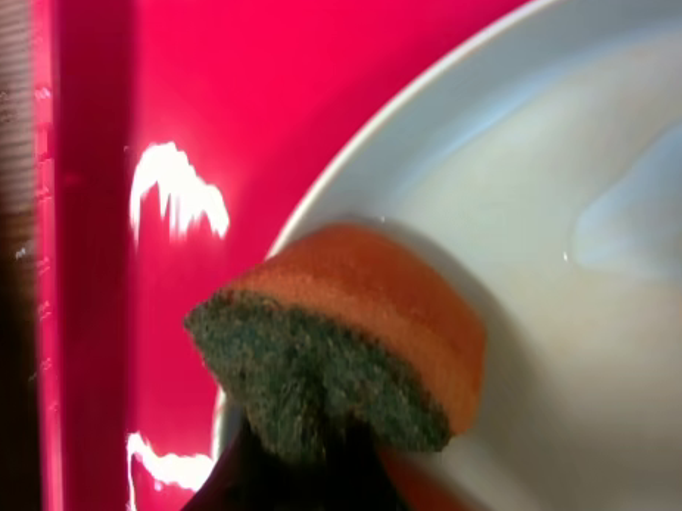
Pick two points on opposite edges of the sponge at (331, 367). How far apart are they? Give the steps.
Physical size ≈ 4.1 cm
Edges: (251, 424), (449, 286)
Apparent size = √((449 − 251)² + (424 − 286)²) = 241 px
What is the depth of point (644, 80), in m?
0.08
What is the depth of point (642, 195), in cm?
7.9
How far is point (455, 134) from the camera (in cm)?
8.2
